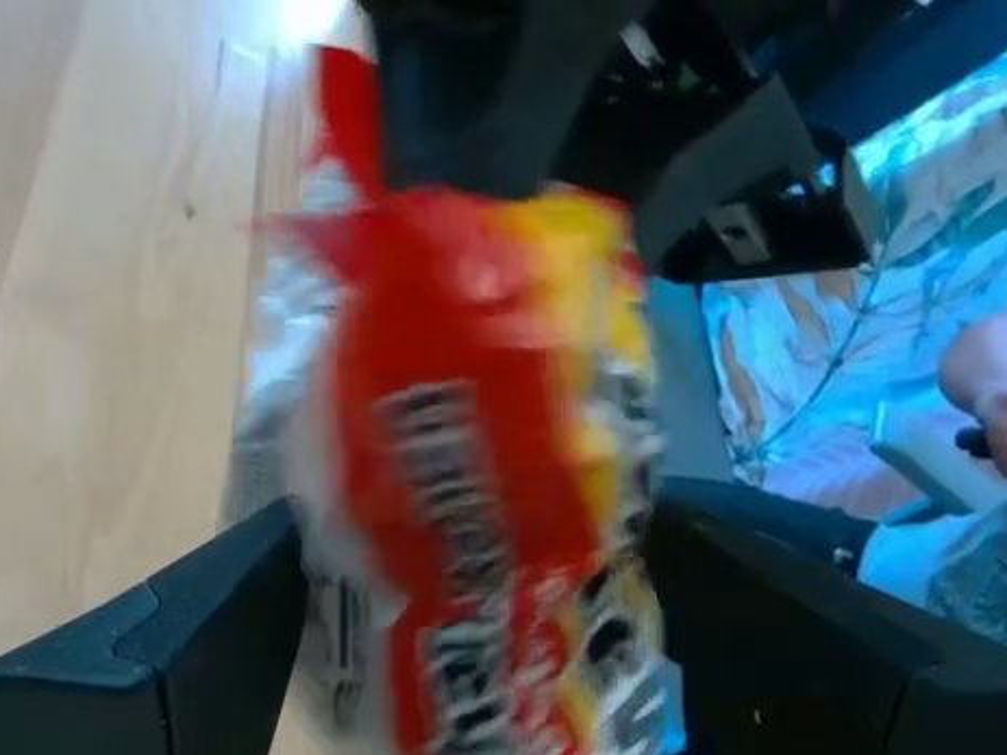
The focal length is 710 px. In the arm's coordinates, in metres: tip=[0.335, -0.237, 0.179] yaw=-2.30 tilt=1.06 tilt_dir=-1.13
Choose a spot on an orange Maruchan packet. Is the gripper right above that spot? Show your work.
Orange Maruchan packet: pixel (473, 436)
Going straight down, the gripper lands at: (129, 700)
Offset right in the image ≈ -0.019 m, after correcting for the viewing angle (in raw pixels, the point is right of the landing spot)
Offset up in the image ≈ -0.002 m
Image right, in the arm's axes = (cos(yaw), sin(yaw)) = (cos(-2.30), sin(-2.30)) = (-0.666, -0.746)
Image up, in the arm's axes = (-sin(yaw), cos(yaw)) = (0.746, -0.666)
Move = offset right × image right + offset up × image up = -0.019 × (-0.666, -0.746) + (-0.002) × (0.746, -0.666) = (0.011, 0.016) m
Goal = tip + move = (0.335, -0.237) + (0.011, 0.016) = (0.346, -0.221) m
Distance to move = √(0.011² + 0.016²) = 0.019 m
Lined up (within 0.02 m)? 0.019 < 0.02, so yes
